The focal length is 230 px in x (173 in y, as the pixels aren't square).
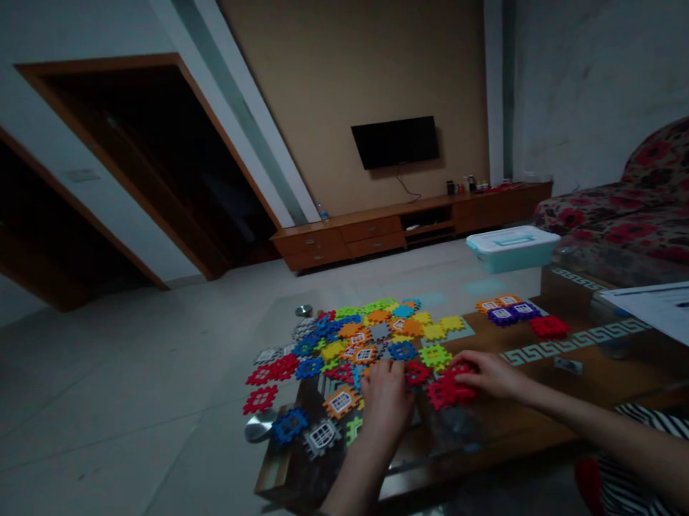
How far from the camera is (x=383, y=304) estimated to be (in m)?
0.643

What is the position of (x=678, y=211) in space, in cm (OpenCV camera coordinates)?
(154.8, -29.1, 71.3)

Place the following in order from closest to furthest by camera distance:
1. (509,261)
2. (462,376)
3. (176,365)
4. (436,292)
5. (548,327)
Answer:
1. (462,376)
2. (548,327)
3. (509,261)
4. (436,292)
5. (176,365)

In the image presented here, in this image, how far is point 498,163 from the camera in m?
2.030

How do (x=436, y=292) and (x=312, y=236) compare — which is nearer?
(x=436, y=292)

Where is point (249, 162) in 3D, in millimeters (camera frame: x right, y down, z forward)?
(-697, -976, 1949)

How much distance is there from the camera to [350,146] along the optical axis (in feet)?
6.353

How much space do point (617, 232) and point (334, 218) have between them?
203.9 centimetres

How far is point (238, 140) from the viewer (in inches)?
72.73

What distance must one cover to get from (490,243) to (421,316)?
1.258 ft

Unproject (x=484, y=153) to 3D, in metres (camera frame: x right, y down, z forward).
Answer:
(1.425, -1.455, 2.054)

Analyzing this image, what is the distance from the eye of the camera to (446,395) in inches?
13.26

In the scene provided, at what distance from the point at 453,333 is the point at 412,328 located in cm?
9.3

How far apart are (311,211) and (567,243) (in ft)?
6.521

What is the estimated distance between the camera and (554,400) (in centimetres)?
22.1

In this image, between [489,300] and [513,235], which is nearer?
[489,300]

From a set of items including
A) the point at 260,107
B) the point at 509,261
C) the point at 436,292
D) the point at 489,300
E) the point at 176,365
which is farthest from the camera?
the point at 260,107

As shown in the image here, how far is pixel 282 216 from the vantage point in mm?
2289

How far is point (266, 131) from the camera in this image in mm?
1810

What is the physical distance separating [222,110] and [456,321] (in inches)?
86.06

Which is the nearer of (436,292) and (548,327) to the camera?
(548,327)

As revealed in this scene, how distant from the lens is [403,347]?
0.477 meters

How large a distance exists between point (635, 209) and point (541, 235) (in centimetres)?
95.1
